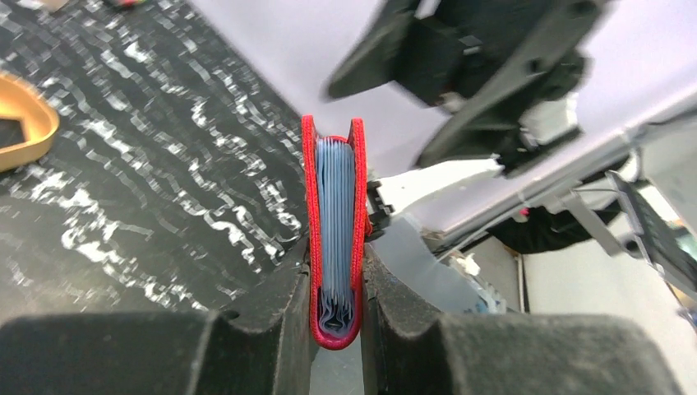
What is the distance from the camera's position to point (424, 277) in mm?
805

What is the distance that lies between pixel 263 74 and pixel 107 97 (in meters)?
0.364

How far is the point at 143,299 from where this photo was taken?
0.404m

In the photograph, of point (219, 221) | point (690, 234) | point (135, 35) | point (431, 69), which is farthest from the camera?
point (690, 234)

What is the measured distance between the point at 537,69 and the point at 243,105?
0.609 m

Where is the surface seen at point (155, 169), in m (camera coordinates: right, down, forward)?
(-0.265, -0.044, 0.501)

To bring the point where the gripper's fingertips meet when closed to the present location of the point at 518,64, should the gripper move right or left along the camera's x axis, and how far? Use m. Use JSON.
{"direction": "right", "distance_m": 0.097}

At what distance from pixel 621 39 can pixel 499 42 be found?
0.556 m

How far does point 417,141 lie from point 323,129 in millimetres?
222

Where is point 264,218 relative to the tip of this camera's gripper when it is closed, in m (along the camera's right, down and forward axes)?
(-0.126, 0.011, 0.437)

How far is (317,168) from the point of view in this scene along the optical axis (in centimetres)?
12.0

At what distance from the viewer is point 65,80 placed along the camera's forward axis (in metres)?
0.483

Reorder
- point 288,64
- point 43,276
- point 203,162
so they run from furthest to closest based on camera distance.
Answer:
point 288,64 > point 203,162 > point 43,276

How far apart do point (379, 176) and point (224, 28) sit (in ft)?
1.615

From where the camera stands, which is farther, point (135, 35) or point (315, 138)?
point (135, 35)

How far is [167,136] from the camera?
54.4 cm

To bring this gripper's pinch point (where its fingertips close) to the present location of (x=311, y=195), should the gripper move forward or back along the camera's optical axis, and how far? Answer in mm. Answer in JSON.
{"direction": "back", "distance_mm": 34}

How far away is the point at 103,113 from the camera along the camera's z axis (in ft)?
1.620

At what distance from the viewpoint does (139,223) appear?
1.466 ft

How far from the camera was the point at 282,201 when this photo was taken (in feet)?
2.081

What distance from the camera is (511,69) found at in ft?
0.619

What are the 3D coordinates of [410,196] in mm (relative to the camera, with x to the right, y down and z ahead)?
(107, -7, 555)

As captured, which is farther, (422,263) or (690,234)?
(690,234)

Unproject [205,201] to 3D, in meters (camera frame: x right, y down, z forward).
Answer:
(-0.203, 0.000, 0.529)

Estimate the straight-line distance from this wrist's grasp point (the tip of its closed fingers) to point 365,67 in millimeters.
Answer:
121

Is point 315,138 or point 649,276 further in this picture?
point 649,276
